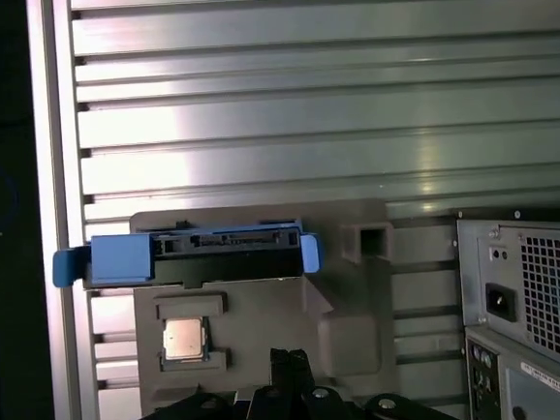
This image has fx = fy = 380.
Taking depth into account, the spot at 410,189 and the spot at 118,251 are 25 centimeters apart.
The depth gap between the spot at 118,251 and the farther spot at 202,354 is 14 centimeters.
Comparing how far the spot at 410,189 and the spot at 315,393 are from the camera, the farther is the spot at 410,189.
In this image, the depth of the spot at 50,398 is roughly 108 centimeters.
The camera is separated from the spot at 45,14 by 32 centimeters.
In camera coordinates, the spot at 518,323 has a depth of 28 centimeters.
